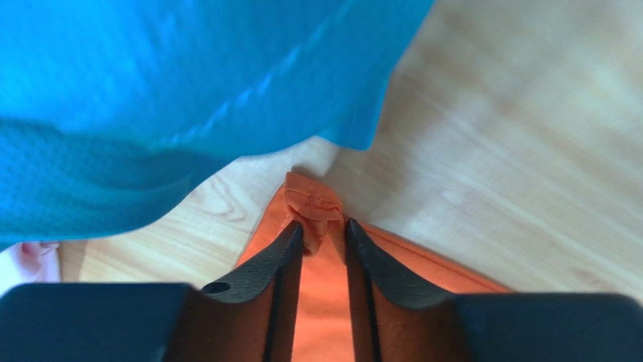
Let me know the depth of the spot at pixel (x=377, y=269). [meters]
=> Somewhere near 0.088 meters.
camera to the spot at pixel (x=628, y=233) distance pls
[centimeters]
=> Approximately 13.4 centimeters.
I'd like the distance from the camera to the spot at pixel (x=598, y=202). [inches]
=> It's roughly 5.1 inches from the lens.
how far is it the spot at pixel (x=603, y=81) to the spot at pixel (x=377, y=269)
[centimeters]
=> Roughly 10.3 centimeters in a straight line.
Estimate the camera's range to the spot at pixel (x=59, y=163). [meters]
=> 0.053 meters from the camera.
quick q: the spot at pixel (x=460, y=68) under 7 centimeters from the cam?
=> nope
